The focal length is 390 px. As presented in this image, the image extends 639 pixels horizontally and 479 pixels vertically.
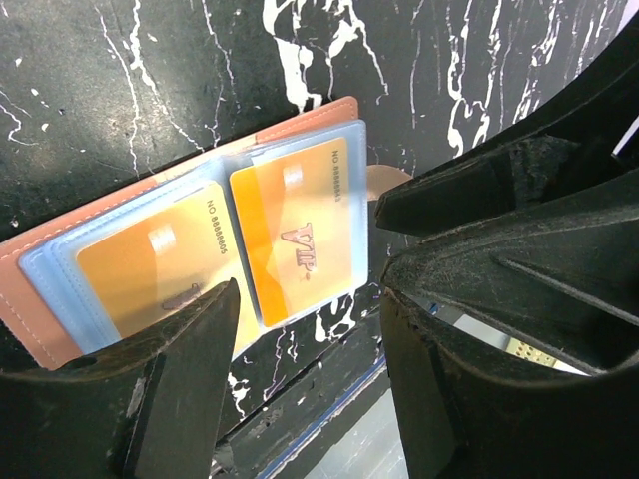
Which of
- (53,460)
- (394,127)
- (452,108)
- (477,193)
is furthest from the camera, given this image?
(452,108)

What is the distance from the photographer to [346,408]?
0.328 m

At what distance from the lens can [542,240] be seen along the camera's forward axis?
115 millimetres

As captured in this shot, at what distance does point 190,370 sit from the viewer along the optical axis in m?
0.092

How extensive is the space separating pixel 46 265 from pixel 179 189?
46mm

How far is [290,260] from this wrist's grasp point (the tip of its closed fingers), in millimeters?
35

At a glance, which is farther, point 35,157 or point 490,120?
point 490,120

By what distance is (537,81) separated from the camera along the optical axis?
1.167ft

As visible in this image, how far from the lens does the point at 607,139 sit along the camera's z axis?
0.458 ft

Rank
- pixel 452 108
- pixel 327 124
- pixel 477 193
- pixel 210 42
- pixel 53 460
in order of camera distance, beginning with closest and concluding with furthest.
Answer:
pixel 53 460, pixel 210 42, pixel 477 193, pixel 327 124, pixel 452 108

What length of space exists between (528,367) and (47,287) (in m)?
0.128

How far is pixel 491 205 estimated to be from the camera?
6.15 inches

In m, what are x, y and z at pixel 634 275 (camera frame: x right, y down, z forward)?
(0.099, 0.010, 0.118)

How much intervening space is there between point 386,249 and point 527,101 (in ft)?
0.711

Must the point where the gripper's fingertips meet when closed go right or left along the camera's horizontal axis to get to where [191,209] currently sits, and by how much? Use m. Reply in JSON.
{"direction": "left", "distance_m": 0.041}

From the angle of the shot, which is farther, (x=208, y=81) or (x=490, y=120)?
(x=490, y=120)

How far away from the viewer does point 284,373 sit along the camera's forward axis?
0.795 ft

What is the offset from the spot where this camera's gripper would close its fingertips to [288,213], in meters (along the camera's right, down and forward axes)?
(-0.009, -0.031, 0.020)

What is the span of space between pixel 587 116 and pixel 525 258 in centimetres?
6.1

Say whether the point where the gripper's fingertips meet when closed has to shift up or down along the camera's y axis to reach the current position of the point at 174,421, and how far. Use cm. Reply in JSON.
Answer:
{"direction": "down", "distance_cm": 1.9}

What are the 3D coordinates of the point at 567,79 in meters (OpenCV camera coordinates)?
(0.273, -0.174, 0.414)

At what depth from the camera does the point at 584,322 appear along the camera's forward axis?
130 millimetres

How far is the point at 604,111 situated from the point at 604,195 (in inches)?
1.97

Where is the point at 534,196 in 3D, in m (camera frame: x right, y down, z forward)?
(0.088, -0.018, 0.153)

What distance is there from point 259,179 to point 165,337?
3.14 inches

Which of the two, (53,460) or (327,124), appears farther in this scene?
(327,124)

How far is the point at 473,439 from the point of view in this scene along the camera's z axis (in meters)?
0.062
